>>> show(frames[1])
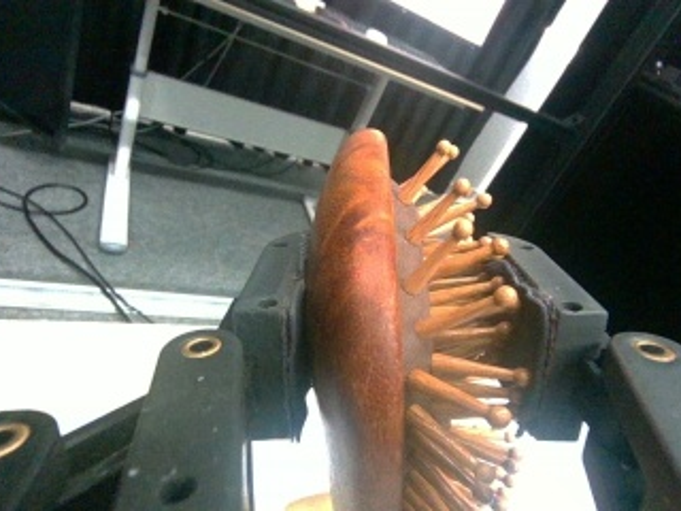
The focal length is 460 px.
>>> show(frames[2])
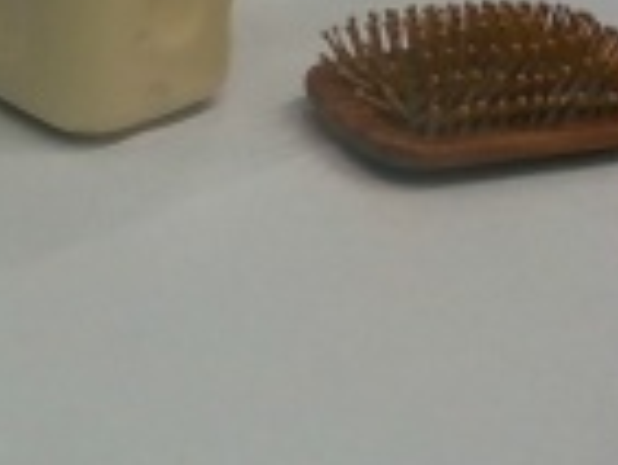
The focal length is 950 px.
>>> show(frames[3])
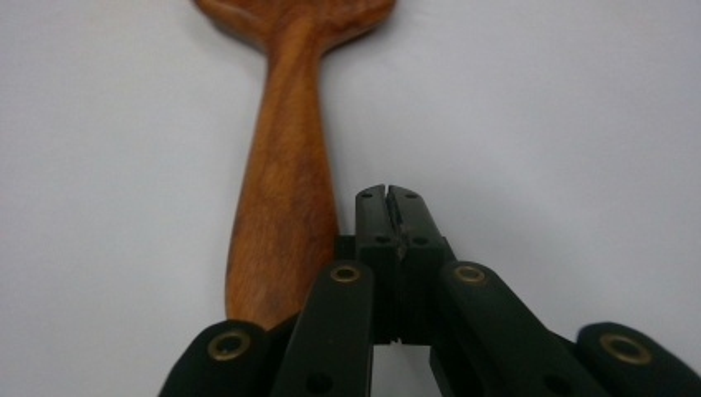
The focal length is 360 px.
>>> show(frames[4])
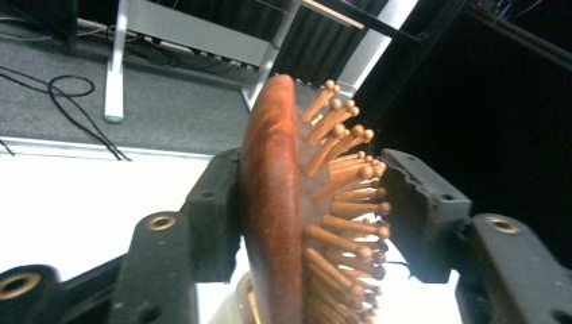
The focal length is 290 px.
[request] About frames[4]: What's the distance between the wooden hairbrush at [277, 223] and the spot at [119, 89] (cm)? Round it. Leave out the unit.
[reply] 153
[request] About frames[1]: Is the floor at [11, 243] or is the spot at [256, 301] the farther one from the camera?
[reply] floor at [11, 243]
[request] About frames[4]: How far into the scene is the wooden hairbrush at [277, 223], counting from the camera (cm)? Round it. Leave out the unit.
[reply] 7
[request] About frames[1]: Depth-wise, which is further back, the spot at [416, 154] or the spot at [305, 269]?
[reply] spot at [416, 154]
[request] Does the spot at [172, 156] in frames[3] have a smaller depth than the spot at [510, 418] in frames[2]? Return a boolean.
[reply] True
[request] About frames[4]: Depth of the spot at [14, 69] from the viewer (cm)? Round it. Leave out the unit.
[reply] 120
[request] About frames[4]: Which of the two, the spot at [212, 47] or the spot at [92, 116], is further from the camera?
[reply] spot at [212, 47]
